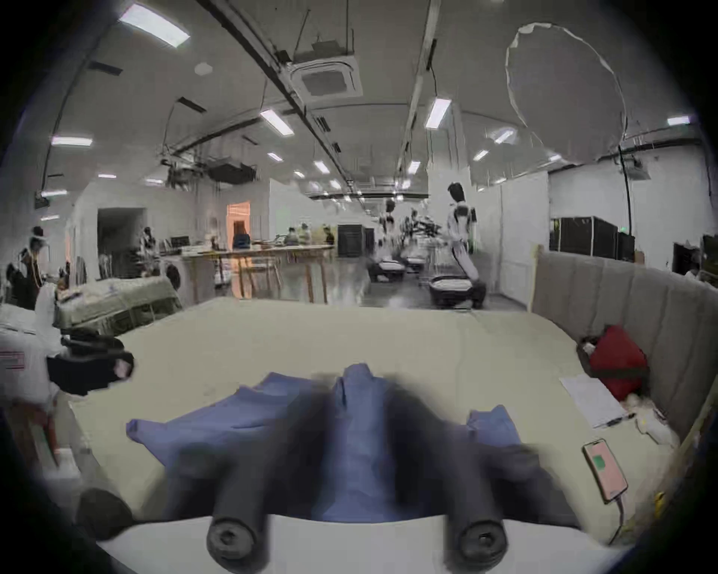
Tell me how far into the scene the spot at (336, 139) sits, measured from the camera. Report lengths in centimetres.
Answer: About 702.2 centimetres from the camera.
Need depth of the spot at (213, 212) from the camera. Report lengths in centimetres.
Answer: That's 629.5 centimetres.
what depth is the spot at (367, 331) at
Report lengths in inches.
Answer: About 32.1 inches.
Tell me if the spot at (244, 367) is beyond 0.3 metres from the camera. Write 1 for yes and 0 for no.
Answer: 1
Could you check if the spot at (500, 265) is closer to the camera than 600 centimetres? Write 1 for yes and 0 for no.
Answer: 1
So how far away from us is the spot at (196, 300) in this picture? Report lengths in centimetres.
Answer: Around 217.5 centimetres.
